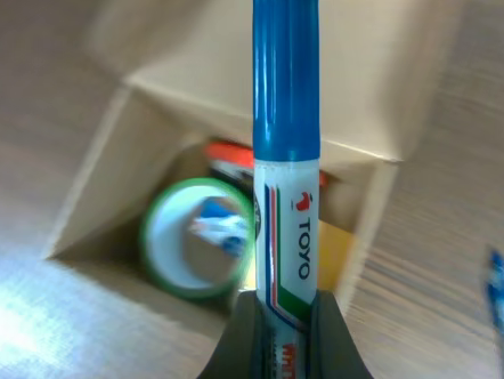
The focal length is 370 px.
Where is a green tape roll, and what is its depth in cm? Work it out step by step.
Location: (181, 198)
Edges: (197, 178), (197, 299)
Apparent span = 299 - 178 = 121 px
Actual span ≈ 9.0 cm
Distance = focal length · actual span / apparent span = 370 · 9.0 / 121 = 27.5 cm
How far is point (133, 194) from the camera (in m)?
0.307
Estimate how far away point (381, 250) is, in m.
0.301
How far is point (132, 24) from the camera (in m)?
0.401
